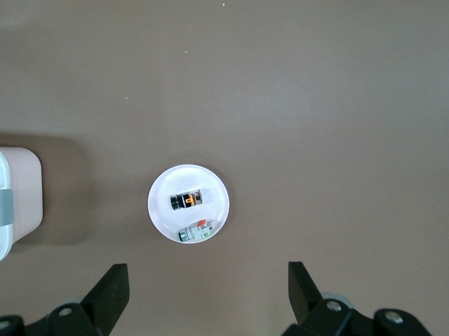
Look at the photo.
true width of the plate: 18.5 centimetres
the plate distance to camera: 62.0 centimetres
